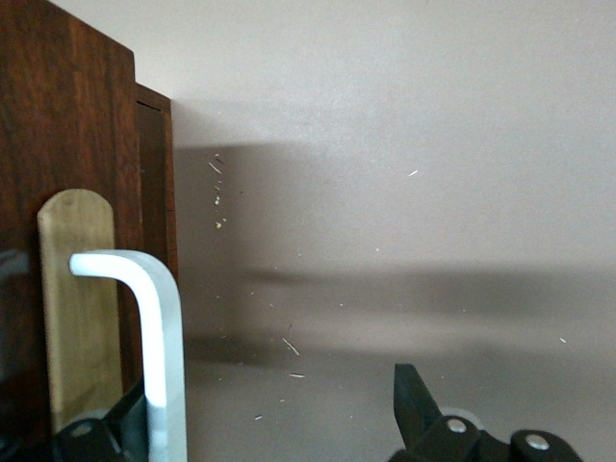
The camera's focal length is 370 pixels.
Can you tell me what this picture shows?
A gripper's two black fingers are seen near a dark wooden piece with a pale wood strip and a white curved handle, against a plain grey background dotted with small pale specks.
What's the straight distance from the white handle seen at (159, 318) over to the point at (175, 16) (cm)?
24.4 cm
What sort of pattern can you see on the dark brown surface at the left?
It has a streaky wood grain pattern.
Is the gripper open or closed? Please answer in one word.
Open
I'd like the distance from the camera to the white handle seen at (159, 318). Report lengths in cm.
11.8 cm
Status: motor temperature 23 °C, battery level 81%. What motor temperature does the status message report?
The motor temperature is reported as 23 °C.
Tell me the distance from the viewpoint to the point at (338, 95). Report lengths in cm.
25.1 cm
What depth would a depth sensor at the camera report for the point at (169, 204) (cm)?
27.7 cm
